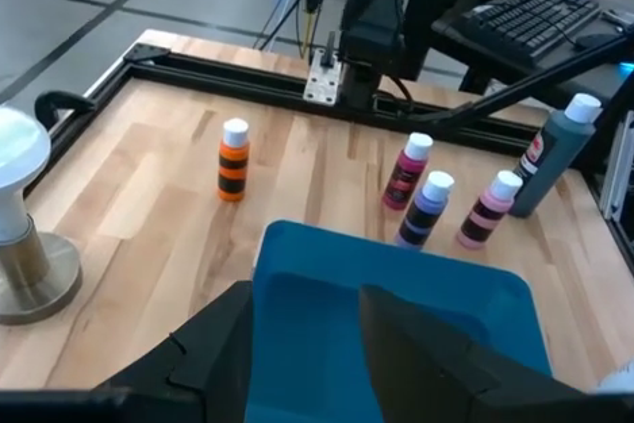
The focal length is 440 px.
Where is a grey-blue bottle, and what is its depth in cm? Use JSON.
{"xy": [558, 141], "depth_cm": 49.6}
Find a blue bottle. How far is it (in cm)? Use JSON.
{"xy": [427, 207], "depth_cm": 46.8}
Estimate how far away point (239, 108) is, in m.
0.681
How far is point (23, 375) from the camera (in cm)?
36.5
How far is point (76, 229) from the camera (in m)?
0.480
